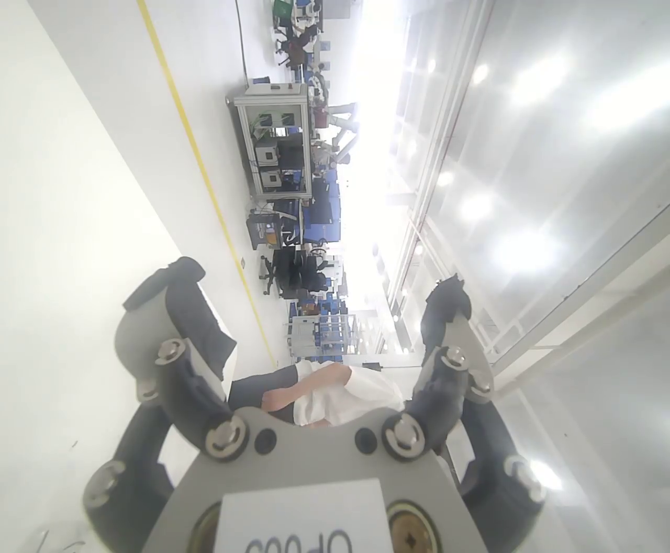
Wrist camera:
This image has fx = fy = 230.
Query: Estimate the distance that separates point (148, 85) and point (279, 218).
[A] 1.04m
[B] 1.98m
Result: B
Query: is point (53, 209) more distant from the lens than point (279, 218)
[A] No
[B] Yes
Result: A
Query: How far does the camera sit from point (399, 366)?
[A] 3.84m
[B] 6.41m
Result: B
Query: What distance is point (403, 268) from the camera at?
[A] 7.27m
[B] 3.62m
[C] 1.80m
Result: A
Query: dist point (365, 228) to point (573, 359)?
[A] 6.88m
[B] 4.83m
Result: B
